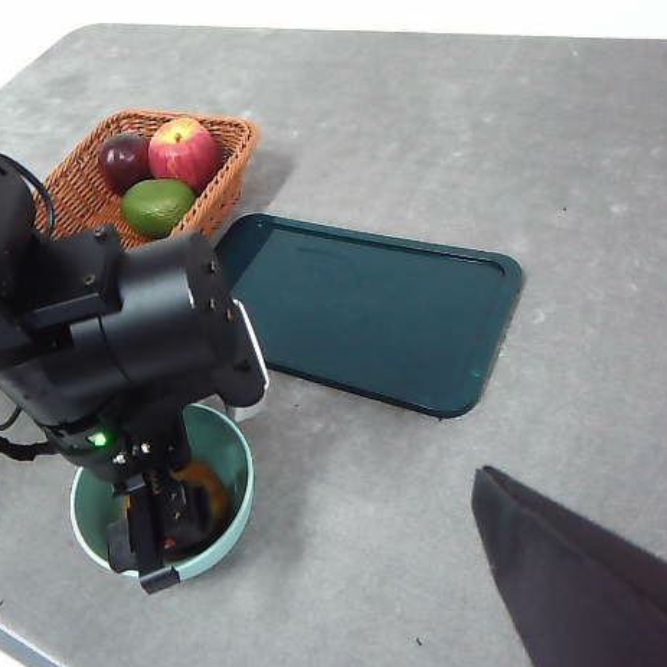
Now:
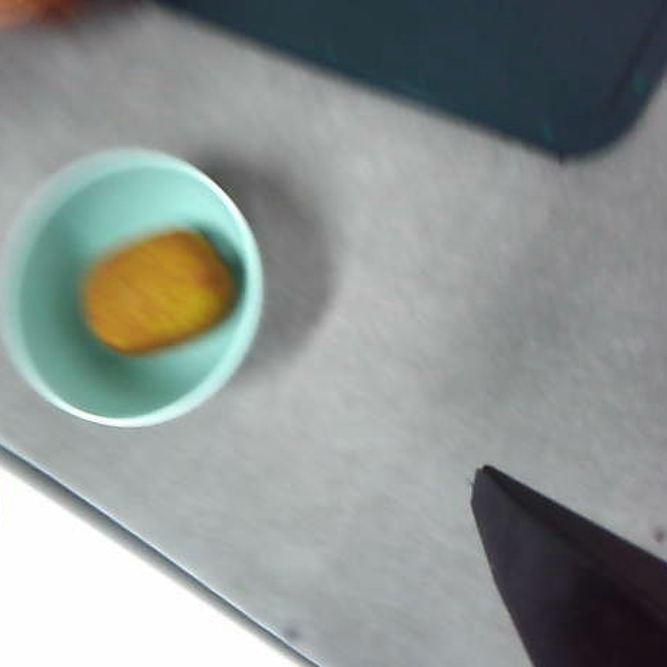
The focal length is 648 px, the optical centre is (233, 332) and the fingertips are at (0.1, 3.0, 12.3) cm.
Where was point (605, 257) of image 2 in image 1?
[477, 471]
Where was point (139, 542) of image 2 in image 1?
out of view
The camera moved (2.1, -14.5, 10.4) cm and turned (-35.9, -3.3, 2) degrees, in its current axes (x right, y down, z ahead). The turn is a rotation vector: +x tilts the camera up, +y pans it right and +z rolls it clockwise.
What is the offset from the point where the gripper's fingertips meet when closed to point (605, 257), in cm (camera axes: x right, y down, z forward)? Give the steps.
In image 1: (477, 471)
Lens distortion: small
Corrected for the turn = (477, 471) rotated by (35.9, 3.3, -2) degrees = (539, 34)
Disparity in y = 34 - 257 = -223 px
Pixels from centre = 34 - 332 = -298 px
Depth = (focal length * move down - pixels from centre * move ahead) / disparity = (648 * (-14.5) - (-298) * 10.4) / (-223) = (-9396 - (-3099.2)) / (-223) = -6296.8 / (-223) = 28.2 cm
Right of the camera = (x - centre x) * depth / focal length = (605 - 233) * 28.2 / 648 = 16.2 cm
Down from the camera = (y - centre y) * depth / focal length = (257 - 332) * 28.2 / 648 = -3.3 cm
Offset = (right, down, depth) - fingertips = (16.2, -3.3, 28.2) - (0.1, 3.0, 12.3) = (16.1, -6.3, 15.9) cm
Is that point where the fingertips would close? no
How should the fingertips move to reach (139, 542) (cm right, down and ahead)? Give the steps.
In image 1: out of view, so can't triangulate
Depth by eye: about 33.0 cm
Right of the camera = (x - centre x) * depth / focal length = (139 - 233) * 33.0 / 648 = -4.8 cm
Down from the camera = (y - centre y) * depth / focal length = (542 - 332) * 33.0 / 648 = 10.7 cm
Offset = (right, down, depth) - fingertips = (-4.8, 10.7, 33.0) - (0.1, 3.0, 12.3) = (-4.9, 7.7, 20.7) cm
Is that point where the fingertips would close? no
